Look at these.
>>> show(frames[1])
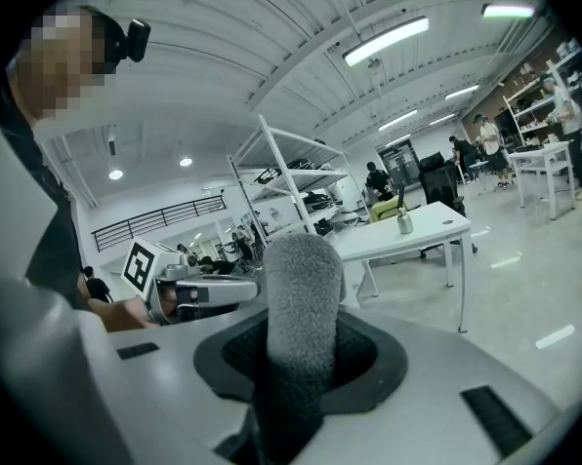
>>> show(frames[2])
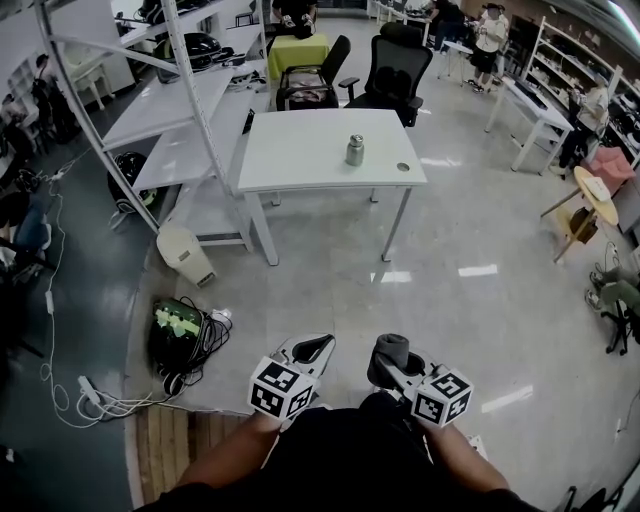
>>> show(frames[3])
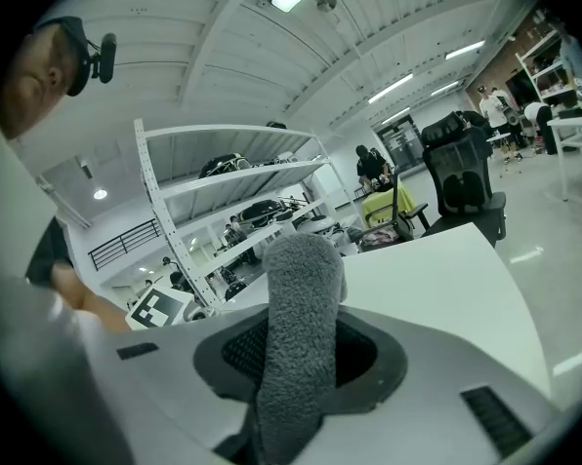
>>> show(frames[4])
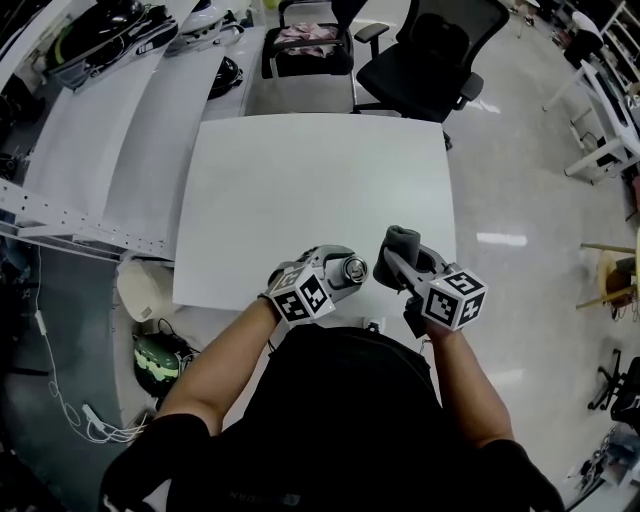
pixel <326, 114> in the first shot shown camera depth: 2.67 meters
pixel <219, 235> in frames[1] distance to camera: 6.50 meters
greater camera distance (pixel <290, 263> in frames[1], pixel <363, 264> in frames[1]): pixel <363, 264> in frames[1]
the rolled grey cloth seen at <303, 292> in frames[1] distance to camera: 0.07 meters
